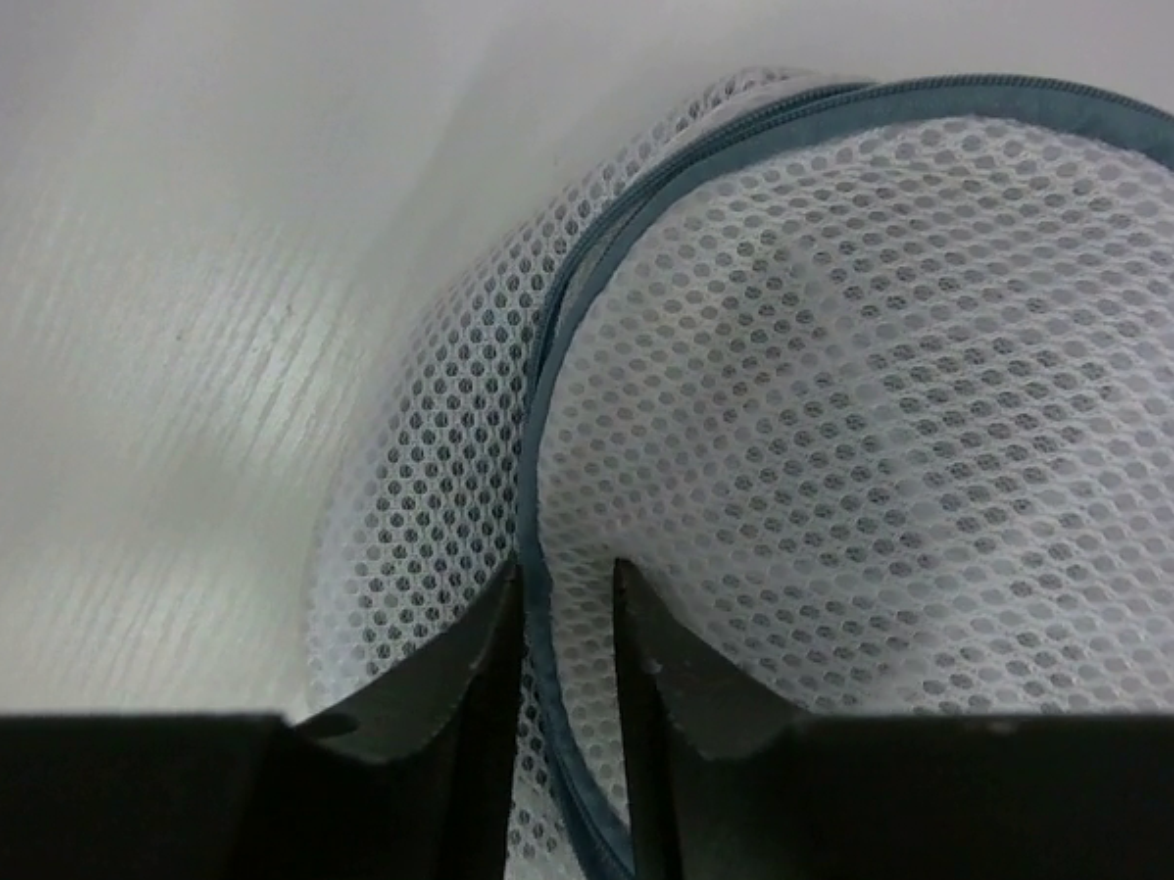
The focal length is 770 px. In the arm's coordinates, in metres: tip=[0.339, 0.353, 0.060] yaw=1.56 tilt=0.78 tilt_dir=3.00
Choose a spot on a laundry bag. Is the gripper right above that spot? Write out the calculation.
Laundry bag: at (892, 353)
Going straight down, the gripper lands at: (564, 579)
Error right in the image ~ 0.055 m
Error up in the image ~ 0.043 m
Image right, in the arm's axes = (cos(yaw), sin(yaw)) = (cos(1.56), sin(1.56)) = (0.011, 1.000)
Image up, in the arm's axes = (-sin(yaw), cos(yaw)) = (-1.000, 0.011)
Move = error right * image right + error up * image up = 0.055 * (0.011, 1.000) + 0.043 * (-1.000, 0.011) = (-0.042, 0.055) m
Goal = tip + move = (0.339, 0.353) + (-0.042, 0.055) = (0.297, 0.408) m
Distance to move = sqrt((-0.042)**2 + 0.055**2) = 0.069 m
Lined up (within 0.02 m)? 0.069 >= 0.02, so no
